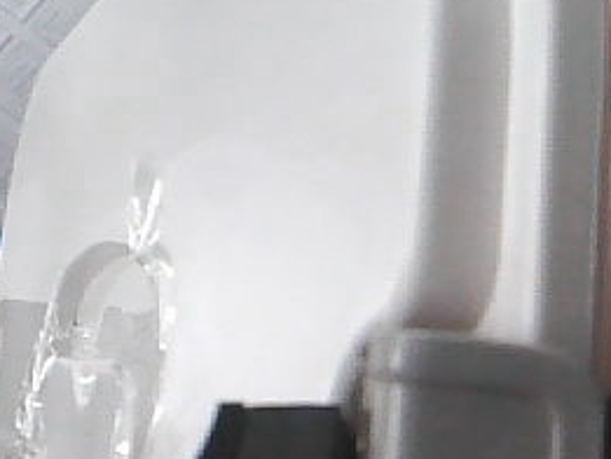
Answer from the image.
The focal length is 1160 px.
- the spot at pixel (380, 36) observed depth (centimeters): 13.1
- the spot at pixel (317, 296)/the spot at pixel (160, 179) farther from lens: spot at pixel (160, 179)
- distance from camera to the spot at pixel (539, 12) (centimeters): 11.6
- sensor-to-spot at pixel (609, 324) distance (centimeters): 11.6
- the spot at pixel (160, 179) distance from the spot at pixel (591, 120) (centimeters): 9.1
